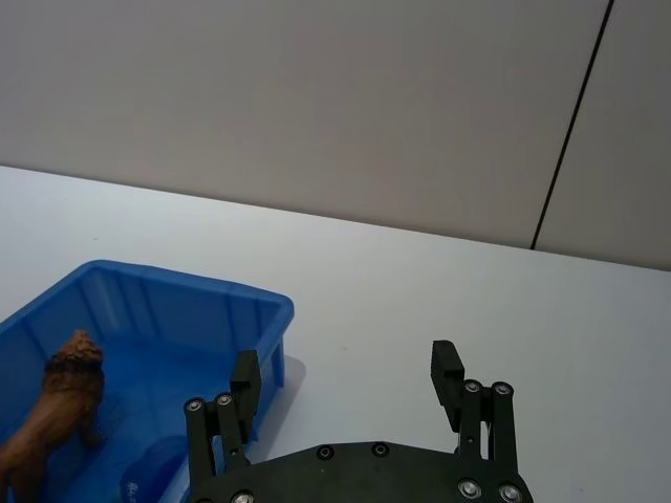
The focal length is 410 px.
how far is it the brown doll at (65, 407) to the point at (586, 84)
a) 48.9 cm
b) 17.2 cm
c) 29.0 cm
a)
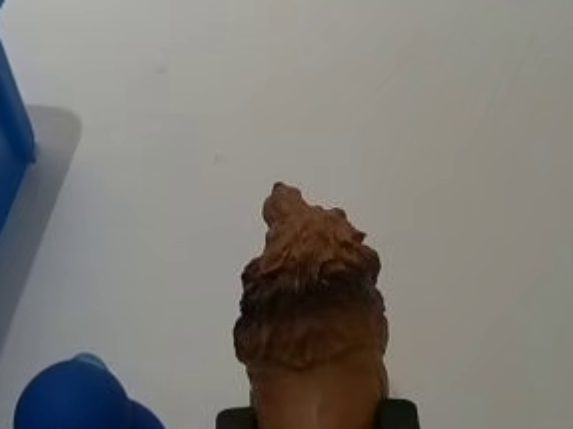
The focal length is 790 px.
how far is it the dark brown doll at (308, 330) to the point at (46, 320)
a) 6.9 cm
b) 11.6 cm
b)
